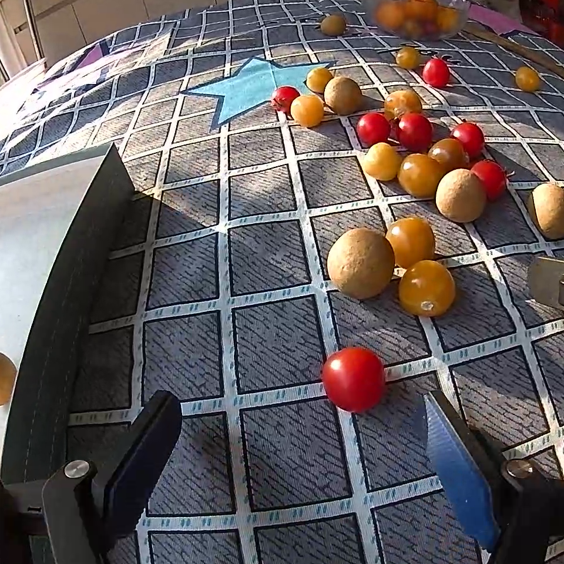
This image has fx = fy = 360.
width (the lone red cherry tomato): 0.021 metres.
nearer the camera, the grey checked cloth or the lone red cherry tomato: The lone red cherry tomato.
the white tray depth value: 0.145 metres.
